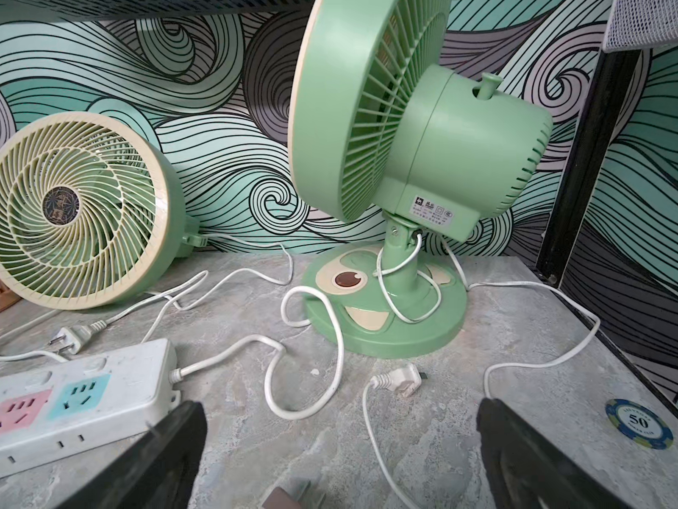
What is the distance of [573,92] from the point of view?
1.342 feet

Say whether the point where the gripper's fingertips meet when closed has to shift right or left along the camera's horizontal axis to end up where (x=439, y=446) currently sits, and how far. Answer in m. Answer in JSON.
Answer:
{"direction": "right", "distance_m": 0.085}

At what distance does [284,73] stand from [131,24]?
9.43 inches

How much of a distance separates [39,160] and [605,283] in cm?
77.5

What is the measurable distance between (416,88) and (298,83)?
4.15 inches

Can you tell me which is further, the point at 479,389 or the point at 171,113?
the point at 171,113

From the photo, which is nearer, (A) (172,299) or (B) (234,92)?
(A) (172,299)

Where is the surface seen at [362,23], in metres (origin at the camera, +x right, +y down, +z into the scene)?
(0.015, -0.138, 0.180)

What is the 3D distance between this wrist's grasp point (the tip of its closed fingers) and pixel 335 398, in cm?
20.6

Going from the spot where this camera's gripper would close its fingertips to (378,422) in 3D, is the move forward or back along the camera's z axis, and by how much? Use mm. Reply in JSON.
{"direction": "forward", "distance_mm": 166}

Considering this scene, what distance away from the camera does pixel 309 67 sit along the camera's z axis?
192 mm

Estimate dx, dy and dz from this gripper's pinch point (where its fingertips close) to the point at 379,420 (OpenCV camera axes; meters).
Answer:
(0.037, 0.092, 0.167)

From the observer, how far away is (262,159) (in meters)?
0.491

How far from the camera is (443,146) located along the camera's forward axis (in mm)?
243

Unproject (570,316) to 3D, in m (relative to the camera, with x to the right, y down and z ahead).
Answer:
(0.304, 0.076, 0.380)

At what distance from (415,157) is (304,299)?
0.217 metres

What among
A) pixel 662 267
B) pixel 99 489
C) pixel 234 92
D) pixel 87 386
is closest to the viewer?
pixel 99 489

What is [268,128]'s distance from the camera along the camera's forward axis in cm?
47.1

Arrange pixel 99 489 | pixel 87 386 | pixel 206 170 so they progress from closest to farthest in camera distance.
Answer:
pixel 99 489 → pixel 87 386 → pixel 206 170

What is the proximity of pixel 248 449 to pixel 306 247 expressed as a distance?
0.346 metres

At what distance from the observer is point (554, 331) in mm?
357

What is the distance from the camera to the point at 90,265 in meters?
0.353

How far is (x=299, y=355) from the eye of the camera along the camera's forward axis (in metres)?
0.334

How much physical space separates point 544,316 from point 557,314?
0.066ft

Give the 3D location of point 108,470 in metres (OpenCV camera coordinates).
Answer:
(-0.054, 0.047, 0.066)

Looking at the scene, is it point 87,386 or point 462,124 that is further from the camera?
point 87,386

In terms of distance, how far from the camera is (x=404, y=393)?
0.930 ft
